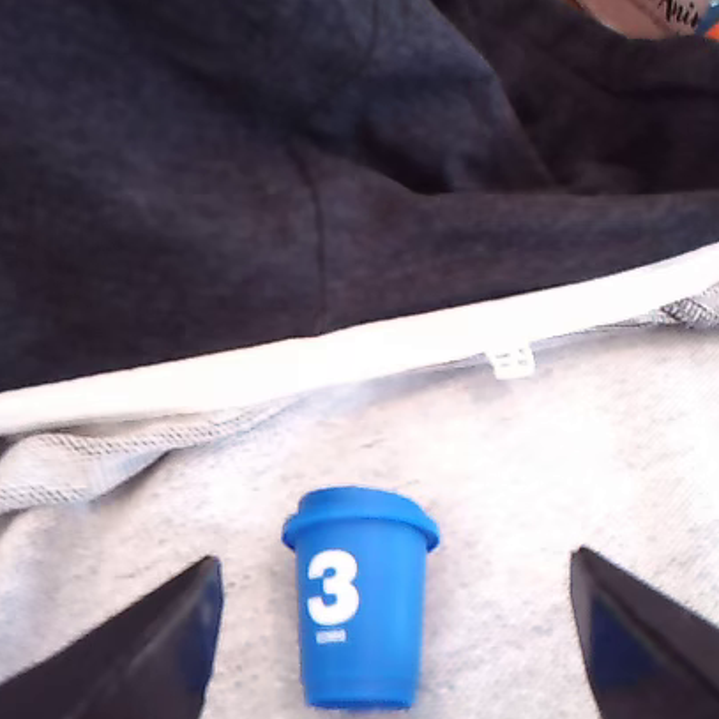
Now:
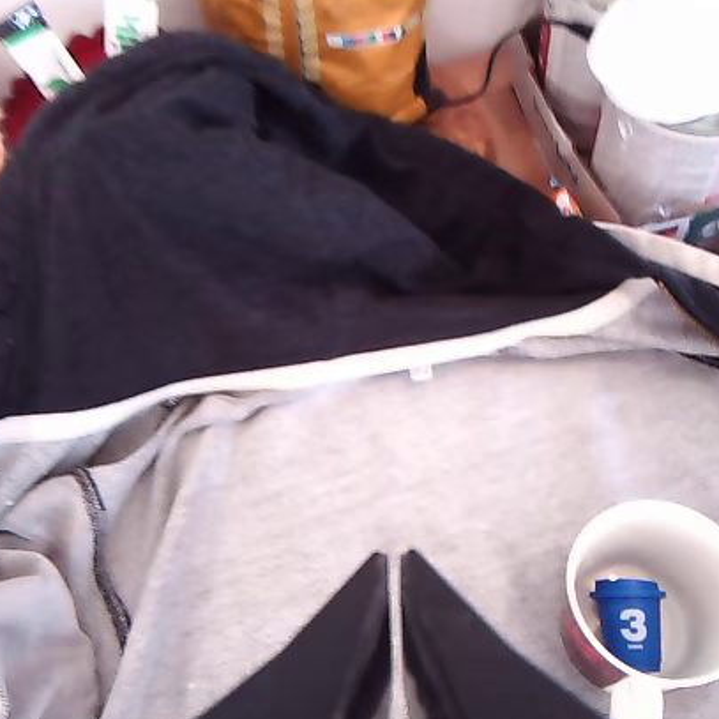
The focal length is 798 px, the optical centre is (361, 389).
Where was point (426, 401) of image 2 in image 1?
[530, 425]
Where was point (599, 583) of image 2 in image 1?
out of view
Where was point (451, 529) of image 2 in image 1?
hidden
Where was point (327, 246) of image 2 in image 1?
[304, 58]
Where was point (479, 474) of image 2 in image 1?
[692, 576]
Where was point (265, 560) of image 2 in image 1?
out of view
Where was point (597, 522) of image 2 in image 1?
out of view
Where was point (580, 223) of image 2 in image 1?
out of view
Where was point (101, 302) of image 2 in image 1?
out of view
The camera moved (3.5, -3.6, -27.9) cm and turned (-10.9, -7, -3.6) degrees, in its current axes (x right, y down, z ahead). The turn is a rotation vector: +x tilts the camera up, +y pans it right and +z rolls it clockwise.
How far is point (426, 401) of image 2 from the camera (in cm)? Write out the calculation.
Match in image 1: (530, 425)
Lens distortion: small
With the camera's turn undone = (530, 425) rotated by (10.9, 7, 3.6) degrees = (639, 285)
Parallax in x = 639 − 426 = 213 px
Pixels from centre = 639 − 361 = 278 px
Depth = (focal length × move right − pixels from centre × move ahead) / parallax = (798 × 3.5 − 278 × (-27.9)) / 213 = (2793 − (-7756.2)) / 213 = 10549.2 / 213 = 49.5 cm
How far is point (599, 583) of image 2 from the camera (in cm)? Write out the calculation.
Match in image 1: out of view, so can't triangulate
Depth by eye ≈ 39.8 cm
